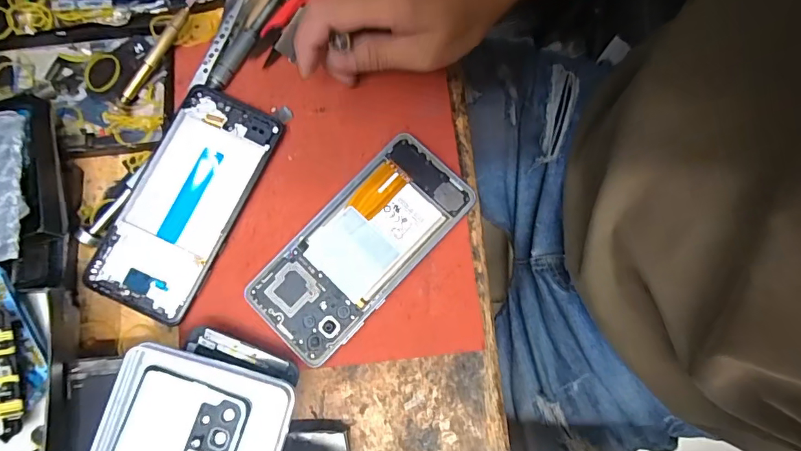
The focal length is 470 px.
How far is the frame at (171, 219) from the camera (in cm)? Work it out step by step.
Edges: (239, 100), (127, 306)
Actual span: about 16.2 cm
Span in the image = sqrt((239 - 127)^2 + (306 - 100)^2) = 234 px
Distance from the camera = focal length * actual span / span in the image = 470 * 16.2 / 234 = 32.5 cm
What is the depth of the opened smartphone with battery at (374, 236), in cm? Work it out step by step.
Edges: (444, 163), (276, 334)
Actual span: about 16.1 cm
Span in the image = sqrt((444 - 276)^2 + (334 - 163)^2) = 240 px
Distance from the camera = focal length * actual span / span in the image = 470 * 16.1 / 240 = 31.5 cm
